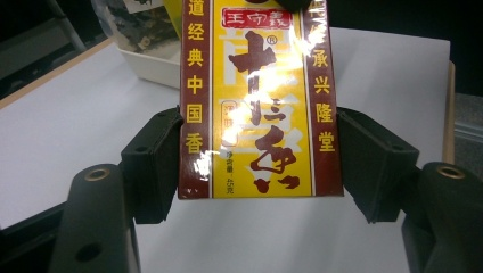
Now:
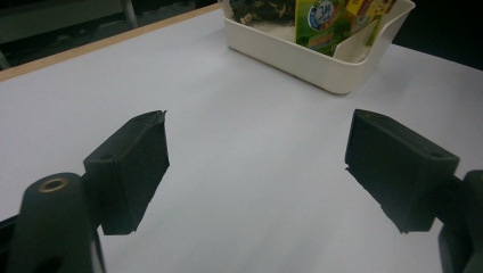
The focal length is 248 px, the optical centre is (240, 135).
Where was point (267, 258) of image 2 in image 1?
out of view
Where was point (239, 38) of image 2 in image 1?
[142, 67]
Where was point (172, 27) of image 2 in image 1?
[80, 66]
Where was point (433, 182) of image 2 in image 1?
on the gripper
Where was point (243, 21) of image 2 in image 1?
[141, 46]
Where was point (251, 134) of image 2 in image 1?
hidden
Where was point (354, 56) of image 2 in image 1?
hidden
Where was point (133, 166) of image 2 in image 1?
on the gripper
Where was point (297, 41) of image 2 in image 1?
hidden
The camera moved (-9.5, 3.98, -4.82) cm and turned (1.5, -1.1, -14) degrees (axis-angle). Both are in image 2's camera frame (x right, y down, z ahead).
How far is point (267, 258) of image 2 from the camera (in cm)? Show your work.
In image 1: out of view, so can't triangulate
Depth by eye: about 17.7 cm
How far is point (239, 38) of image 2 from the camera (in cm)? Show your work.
In image 1: (142, 67)
Lens distortion: small
Corrected for the turn = (142, 67) rotated by (-1.5, 1.1, 14) degrees = (166, 54)
Shift in x = 166 - 239 = -73 px
Pixels from centre = 166 - 240 = -74 px
Depth = (focal length * move right - pixels from centre * move ahead) / shift = (248 * (-9.5) - (-74) * (-4.82)) / (-73) = (-2356 - 356.68) / (-73) = -2712.68 / (-73) = 37.2 cm
